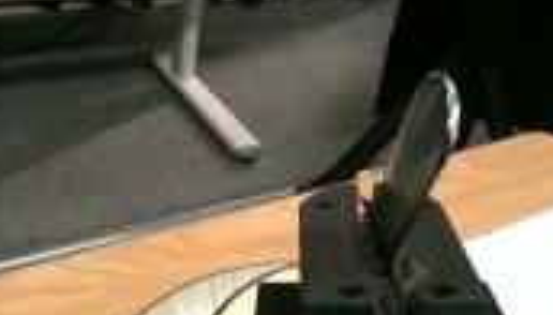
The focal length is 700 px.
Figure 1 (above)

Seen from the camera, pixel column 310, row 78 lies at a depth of 1.99 meters.
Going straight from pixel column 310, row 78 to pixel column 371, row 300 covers 1.92 meters.
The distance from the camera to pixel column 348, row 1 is 2.57 meters.
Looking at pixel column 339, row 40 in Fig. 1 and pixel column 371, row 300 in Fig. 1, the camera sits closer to pixel column 371, row 300 in Fig. 1.
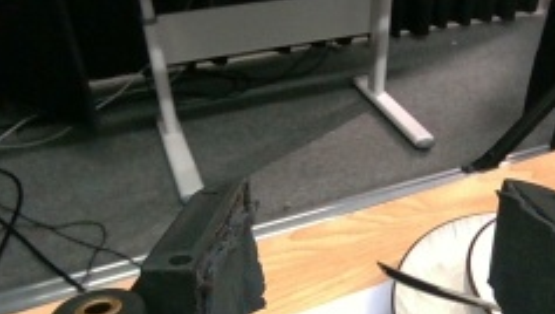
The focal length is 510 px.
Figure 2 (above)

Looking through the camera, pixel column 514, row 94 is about 1.86 meters away.
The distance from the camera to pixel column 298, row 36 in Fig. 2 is 1.70 meters.
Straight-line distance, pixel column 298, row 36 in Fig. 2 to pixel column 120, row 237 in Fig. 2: 0.84 meters.
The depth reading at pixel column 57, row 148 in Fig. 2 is 1.72 meters.
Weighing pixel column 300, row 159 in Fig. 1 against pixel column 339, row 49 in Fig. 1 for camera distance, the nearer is pixel column 300, row 159 in Fig. 1.
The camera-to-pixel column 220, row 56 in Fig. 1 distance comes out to 2.04 meters.
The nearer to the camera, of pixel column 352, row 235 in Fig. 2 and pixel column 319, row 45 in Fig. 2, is pixel column 352, row 235 in Fig. 2.
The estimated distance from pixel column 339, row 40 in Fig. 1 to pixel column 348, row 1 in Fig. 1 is 0.38 meters.
